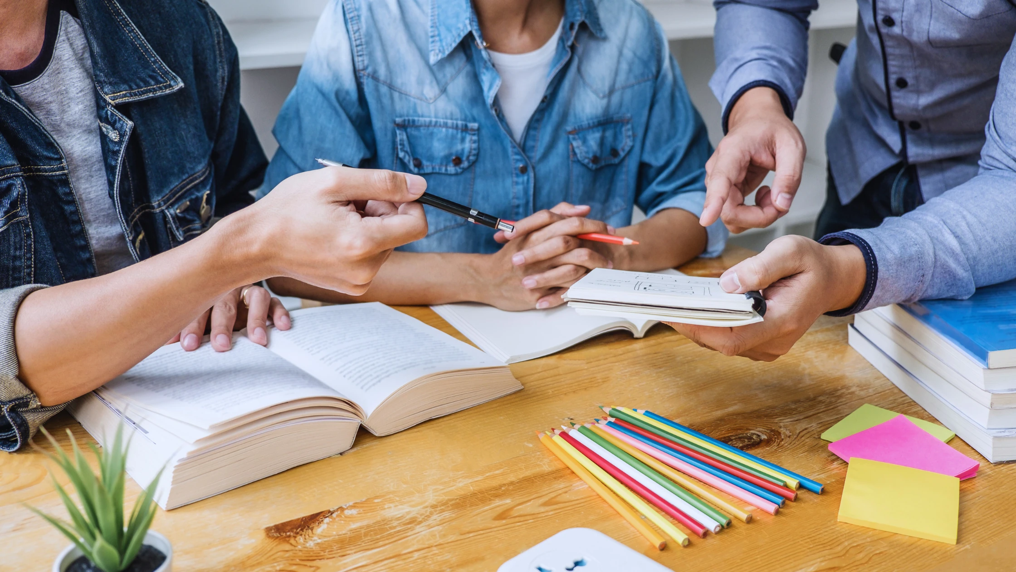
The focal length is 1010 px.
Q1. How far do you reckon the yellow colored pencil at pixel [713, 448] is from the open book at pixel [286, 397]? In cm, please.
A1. The distance is about 27.4 centimeters.

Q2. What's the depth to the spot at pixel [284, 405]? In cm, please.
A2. The depth is 63.7 centimeters.

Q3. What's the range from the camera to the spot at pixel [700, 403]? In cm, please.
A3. Maybe 72.3 centimeters.

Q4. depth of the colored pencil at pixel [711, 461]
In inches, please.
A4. Roughly 25.2 inches from the viewpoint.

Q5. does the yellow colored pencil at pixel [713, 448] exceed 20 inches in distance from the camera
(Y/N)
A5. Y.

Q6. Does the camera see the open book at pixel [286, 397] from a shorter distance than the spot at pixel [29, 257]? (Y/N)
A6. Y.

